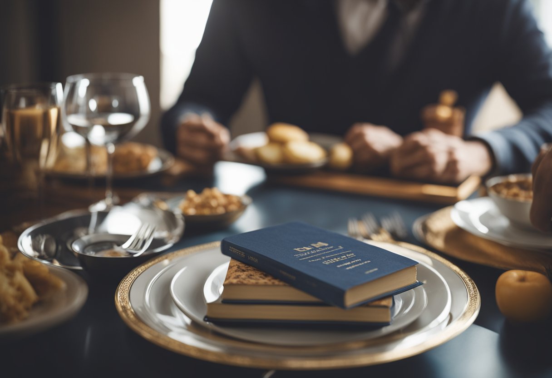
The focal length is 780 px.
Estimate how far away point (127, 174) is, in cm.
124.4
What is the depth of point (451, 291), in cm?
72.2
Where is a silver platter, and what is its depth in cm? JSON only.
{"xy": [86, 222], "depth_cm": 91.0}
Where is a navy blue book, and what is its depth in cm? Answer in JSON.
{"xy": [323, 263], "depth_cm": 68.7}
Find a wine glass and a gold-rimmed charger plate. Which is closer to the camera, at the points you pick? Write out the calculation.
Wine glass: pixel (106, 114), depth ≈ 103.8 cm
Gold-rimmed charger plate: pixel (288, 358), depth ≈ 62.0 cm
Compare the depths: 62.0 < 103.8
Answer: gold-rimmed charger plate
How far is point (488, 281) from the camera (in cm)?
84.4
